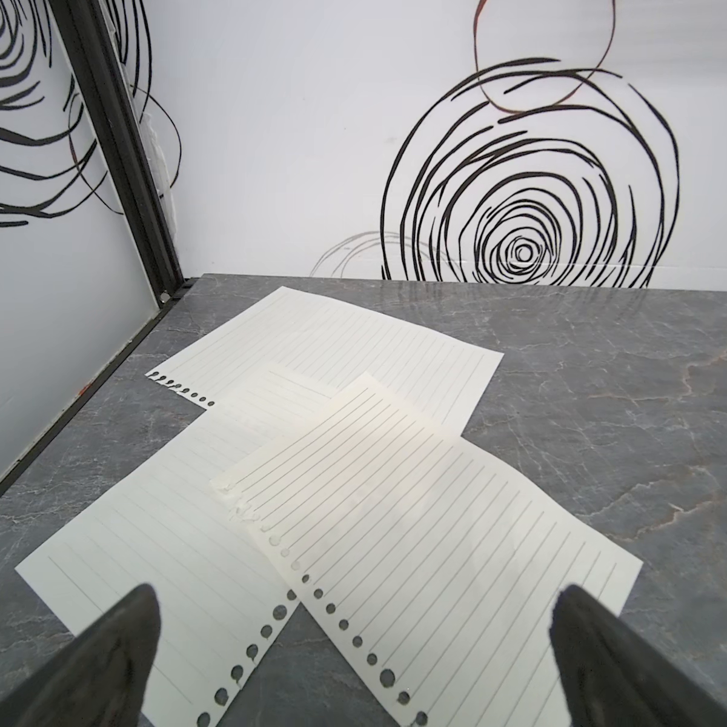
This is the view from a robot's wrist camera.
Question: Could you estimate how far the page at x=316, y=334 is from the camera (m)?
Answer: 0.381 m

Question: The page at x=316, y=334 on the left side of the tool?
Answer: Yes

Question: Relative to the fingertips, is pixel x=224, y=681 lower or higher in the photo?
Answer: Lower

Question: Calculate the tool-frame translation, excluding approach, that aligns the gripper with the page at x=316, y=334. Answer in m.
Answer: 0.039 m left / 0.058 m down

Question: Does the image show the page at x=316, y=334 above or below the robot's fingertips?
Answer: Above

